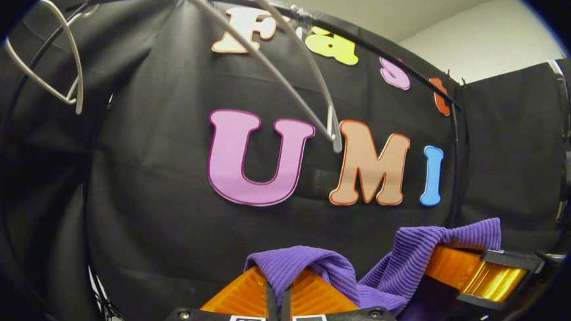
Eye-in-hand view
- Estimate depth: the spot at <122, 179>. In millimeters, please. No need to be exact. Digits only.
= 420
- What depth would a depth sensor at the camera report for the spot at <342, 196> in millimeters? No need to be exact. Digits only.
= 593
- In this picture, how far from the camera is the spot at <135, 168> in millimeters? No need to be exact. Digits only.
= 440
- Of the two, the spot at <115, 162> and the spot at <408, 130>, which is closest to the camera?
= spot at <115, 162>
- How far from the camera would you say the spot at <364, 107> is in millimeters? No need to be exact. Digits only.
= 671
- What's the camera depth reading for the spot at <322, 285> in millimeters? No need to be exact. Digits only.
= 101
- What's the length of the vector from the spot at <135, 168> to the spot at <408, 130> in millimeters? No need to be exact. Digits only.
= 910
